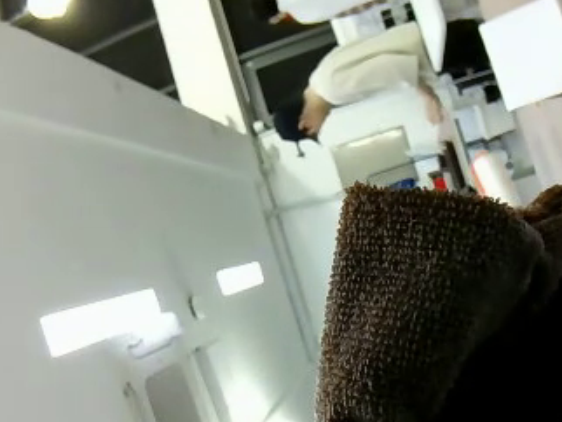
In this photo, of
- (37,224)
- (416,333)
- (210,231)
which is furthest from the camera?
(210,231)

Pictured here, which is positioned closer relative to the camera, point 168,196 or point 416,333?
point 416,333

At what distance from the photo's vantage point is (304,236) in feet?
21.06

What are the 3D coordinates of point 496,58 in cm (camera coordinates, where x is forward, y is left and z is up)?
(72.2, -25.4, 18.8)

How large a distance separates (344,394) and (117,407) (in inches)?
113.65

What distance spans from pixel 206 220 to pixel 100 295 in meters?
1.87

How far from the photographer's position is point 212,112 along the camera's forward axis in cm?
679.9

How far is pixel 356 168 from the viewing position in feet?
20.63

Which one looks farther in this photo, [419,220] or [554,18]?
[554,18]

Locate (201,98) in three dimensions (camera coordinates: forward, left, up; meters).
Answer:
(6.836, 0.867, 1.229)

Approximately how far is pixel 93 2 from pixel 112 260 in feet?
16.28

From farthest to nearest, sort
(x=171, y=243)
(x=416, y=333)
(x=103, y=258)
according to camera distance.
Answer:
(x=171, y=243), (x=103, y=258), (x=416, y=333)

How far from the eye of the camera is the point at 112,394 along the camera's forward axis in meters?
2.77

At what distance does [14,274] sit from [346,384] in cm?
255.7

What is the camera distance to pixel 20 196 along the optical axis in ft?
8.64

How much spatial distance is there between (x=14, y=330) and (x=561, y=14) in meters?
2.23

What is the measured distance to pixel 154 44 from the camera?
6.99 metres

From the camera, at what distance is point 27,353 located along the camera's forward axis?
2318 mm

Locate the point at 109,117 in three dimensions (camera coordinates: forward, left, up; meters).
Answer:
(3.772, 1.046, 0.580)

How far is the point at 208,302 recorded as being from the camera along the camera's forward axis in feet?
13.88

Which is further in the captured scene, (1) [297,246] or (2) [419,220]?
(1) [297,246]

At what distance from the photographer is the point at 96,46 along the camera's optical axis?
23.034ft

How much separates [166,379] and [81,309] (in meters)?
0.76
